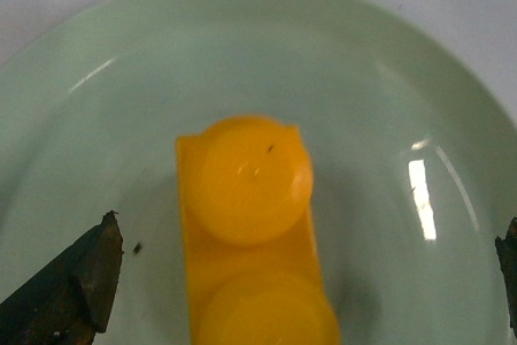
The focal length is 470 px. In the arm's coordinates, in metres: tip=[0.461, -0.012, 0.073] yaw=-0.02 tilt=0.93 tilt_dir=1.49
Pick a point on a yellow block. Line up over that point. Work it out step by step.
Yellow block: pixel (254, 257)
Where the gripper would land: (309, 246)
Offset right in the image ~ -0.012 m
Offset up in the image ~ -0.003 m
Image right, in the arm's axes = (cos(yaw), sin(yaw)) = (cos(-0.02), sin(-0.02)) = (1.000, -0.020)
Image up, in the arm's axes = (-sin(yaw), cos(yaw)) = (0.020, 1.000)
Move = offset right * image right + offset up * image up = -0.012 * (1.000, -0.020) + (-0.003) * (0.020, 1.000) = (-0.012, -0.003) m
Target = tip + move = (0.461, -0.012) + (-0.012, -0.003) = (0.449, -0.015) m
Distance to move = sqrt((-0.012)**2 + (-0.003)**2) = 0.012 m
Lined up before the move (within 0.02 m)? 0.012 < 0.02, so yes
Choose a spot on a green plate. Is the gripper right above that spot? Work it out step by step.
Green plate: pixel (61, 93)
Where the gripper would land: (309, 246)
Offset right in the image ~ -0.069 m
Offset up in the image ~ 0.052 m
Image right, in the arm's axes = (cos(yaw), sin(yaw)) = (cos(-0.02), sin(-0.02)) = (1.000, -0.020)
Image up, in the arm's axes = (-sin(yaw), cos(yaw)) = (0.020, 1.000)
Move = offset right * image right + offset up * image up = -0.069 * (1.000, -0.020) + 0.052 * (0.020, 1.000) = (-0.068, 0.053) m
Target = tip + move = (0.461, -0.012) + (-0.068, 0.053) = (0.393, 0.041) m
Distance to move = sqrt((-0.068)**2 + 0.053**2) = 0.086 m
Lined up (within 0.02 m)? 0.086 >= 0.02, so no
